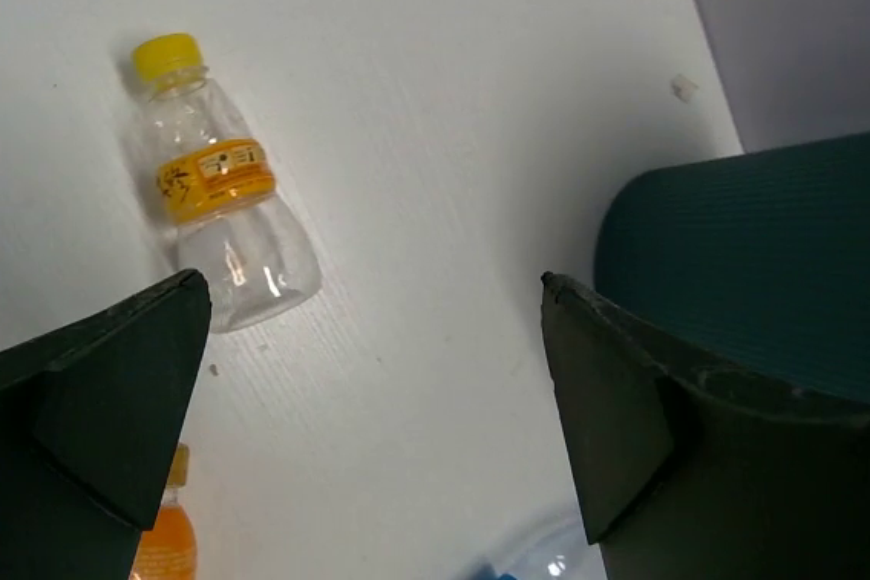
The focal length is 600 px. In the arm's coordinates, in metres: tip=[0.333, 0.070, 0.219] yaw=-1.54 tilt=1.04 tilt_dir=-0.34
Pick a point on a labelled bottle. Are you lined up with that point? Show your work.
Labelled bottle: pixel (241, 234)
Where the gripper would land, going straight down: (188, 265)
Offset right in the picture ≈ 0.026 m
Offset up in the picture ≈ 0.017 m
Picture right, in the arm's axes = (cos(yaw), sin(yaw)) = (cos(-1.54), sin(-1.54)) = (0.031, -1.000)
Picture up, in the arm's axes = (-sin(yaw), cos(yaw)) = (1.000, 0.031)
Move = offset right × picture right + offset up × picture up = 0.026 × (0.031, -1.000) + 0.017 × (1.000, 0.031) = (0.018, -0.025) m
New position = tip + move = (0.333, 0.070) + (0.018, -0.025) = (0.351, 0.045) m
Distance to move = √(0.018² + (-0.025)²) = 0.031 m
Lined up (within 0.02 m)? 0.031 ≥ 0.02, so no
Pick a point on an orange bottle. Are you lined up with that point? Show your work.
Orange bottle: pixel (166, 550)
Where the gripper would land, going straight down: (188, 265)
Offset right in the picture ≈ -0.018 m
Offset up in the picture ≈ -0.129 m
Picture right, in the arm's axes = (cos(yaw), sin(yaw)) = (cos(-1.54), sin(-1.54)) = (0.031, -1.000)
Picture up, in the arm's axes = (-sin(yaw), cos(yaw)) = (1.000, 0.031)
Move = offset right × picture right + offset up × picture up = -0.018 × (0.031, -1.000) + (-0.129) × (1.000, 0.031) = (-0.130, 0.014) m
New position = tip + move = (0.333, 0.070) + (-0.130, 0.014) = (0.203, 0.084) m
Distance to move = √((-0.130)² + 0.014²) = 0.131 m
Lined up (within 0.02 m)? 0.131 ≥ 0.02, so no
